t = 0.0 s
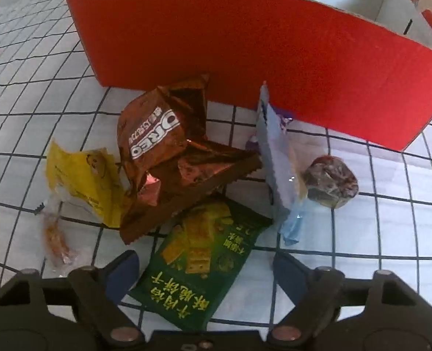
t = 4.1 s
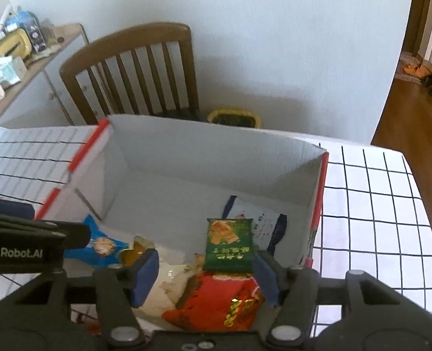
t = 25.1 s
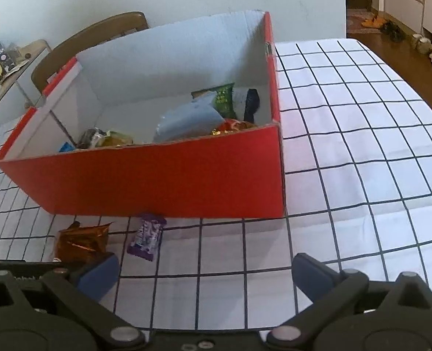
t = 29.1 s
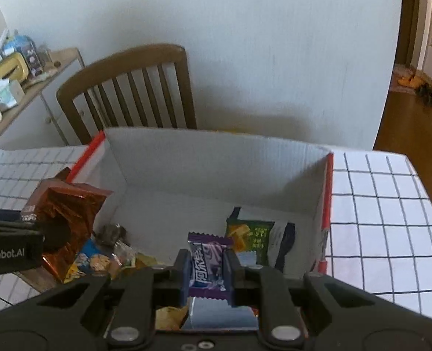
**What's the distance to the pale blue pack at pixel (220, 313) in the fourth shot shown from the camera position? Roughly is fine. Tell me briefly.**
The depth is 18 centimetres.

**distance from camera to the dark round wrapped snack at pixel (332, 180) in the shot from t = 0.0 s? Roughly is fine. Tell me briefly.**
Somewhere near 15 centimetres.

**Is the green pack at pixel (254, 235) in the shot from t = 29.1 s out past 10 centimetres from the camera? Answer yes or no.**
yes

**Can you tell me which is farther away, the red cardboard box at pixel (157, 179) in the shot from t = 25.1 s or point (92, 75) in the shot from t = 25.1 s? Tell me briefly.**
The farther one is point (92, 75) in the shot from t = 25.1 s.

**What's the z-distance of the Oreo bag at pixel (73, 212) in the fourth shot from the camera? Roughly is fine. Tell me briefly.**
I'd estimate 19 centimetres.

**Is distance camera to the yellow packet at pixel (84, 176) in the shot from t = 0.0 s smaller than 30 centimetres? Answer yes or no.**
yes

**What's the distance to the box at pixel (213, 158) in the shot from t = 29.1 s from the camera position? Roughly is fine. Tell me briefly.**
Approximately 31 centimetres.

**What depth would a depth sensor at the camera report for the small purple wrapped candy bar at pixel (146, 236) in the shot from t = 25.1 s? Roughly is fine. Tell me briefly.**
Close to 24 centimetres.

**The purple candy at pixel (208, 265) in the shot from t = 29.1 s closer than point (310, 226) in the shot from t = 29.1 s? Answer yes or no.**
yes

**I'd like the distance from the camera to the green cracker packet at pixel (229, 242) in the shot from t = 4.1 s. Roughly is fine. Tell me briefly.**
The depth is 27 centimetres.

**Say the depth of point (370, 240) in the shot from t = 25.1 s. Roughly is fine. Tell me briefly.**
20 centimetres, roughly.

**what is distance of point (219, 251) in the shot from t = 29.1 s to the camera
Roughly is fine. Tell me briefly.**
Estimated at 14 centimetres.

